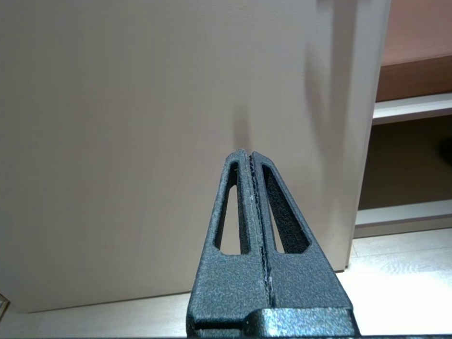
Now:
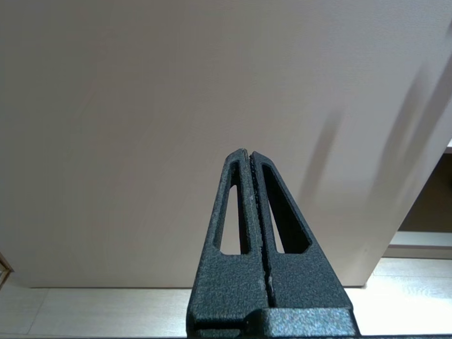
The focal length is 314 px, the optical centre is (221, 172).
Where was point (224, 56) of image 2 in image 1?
[109, 76]
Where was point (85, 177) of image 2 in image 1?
[32, 206]
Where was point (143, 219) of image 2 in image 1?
[99, 236]
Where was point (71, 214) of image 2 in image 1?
[34, 241]
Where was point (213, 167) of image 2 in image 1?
[143, 178]
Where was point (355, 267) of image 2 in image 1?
[330, 252]
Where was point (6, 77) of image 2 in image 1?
out of view
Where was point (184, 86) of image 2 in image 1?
[85, 110]
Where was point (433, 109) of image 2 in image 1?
[338, 85]
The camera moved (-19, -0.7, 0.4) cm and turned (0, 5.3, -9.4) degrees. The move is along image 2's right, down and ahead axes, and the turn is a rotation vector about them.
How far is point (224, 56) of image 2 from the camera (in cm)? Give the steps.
Same point in image 1: (109, 76)
Lens distortion: small
With the camera's turn undone = (109, 76) rotated by (0, -5.3, 9.4) degrees = (93, 52)
Shift in x = 93 - 224 = -131 px
Pixels from centre = 93 - 221 = -128 px
Depth = (focal length × move right - pixels from centre × move ahead) / shift = (314 × (-19) - (-128) × 0.4) / (-131) = (-5966 - (-51.2)) / (-131) = -5914.8 / (-131) = 45.2 cm
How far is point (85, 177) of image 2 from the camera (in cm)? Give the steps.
Same point in image 1: (32, 206)
Lens distortion: small
With the camera's turn undone = (32, 206) rotated by (0, -5.3, 9.4) degrees = (-13, 172)
Shift in x = -13 - 85 = -98 px
Pixels from centre = -13 - 221 = -234 px
Depth = (focal length × move right - pixels from centre × move ahead) / shift = (314 × (-19) - (-234) × 0.4) / (-98) = (-5966 - (-93.6)) / (-98) = -5872.4 / (-98) = 59.9 cm
